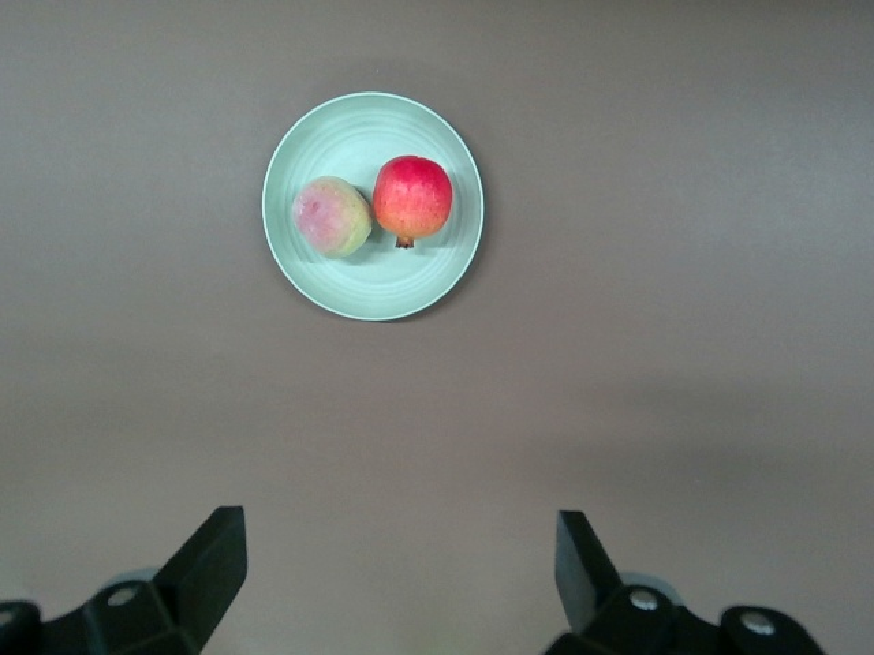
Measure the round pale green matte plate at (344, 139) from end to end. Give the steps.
True size ≈ 22.6 cm
Endpoints: (373, 92), (373, 319)
Size in pixels = 319 - 92 = 227 px
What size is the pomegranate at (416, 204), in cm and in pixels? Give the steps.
True size ≈ 7.7 cm
Endpoints: (389, 161), (434, 232)
Size in pixels = √((434 - 389)² + (232 - 161)²) = 84 px
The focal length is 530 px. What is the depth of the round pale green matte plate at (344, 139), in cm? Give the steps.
Depth = focal length × true size / size in pixels = 530 × 22.6 / 227 = 52.8 cm
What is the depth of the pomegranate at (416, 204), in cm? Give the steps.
Depth = focal length × true size / size in pixels = 530 × 7.7 / 84 = 48.6 cm
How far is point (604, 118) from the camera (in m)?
0.519
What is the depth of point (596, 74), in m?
0.514
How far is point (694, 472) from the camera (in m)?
0.560
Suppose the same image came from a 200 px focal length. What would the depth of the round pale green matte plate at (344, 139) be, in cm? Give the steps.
Depth = focal length × true size / size in pixels = 200 × 22.6 / 227 = 19.9 cm
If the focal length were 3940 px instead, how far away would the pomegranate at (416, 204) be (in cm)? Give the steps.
Depth = focal length × true size / size in pixels = 3940 × 7.7 / 84 = 361.2 cm
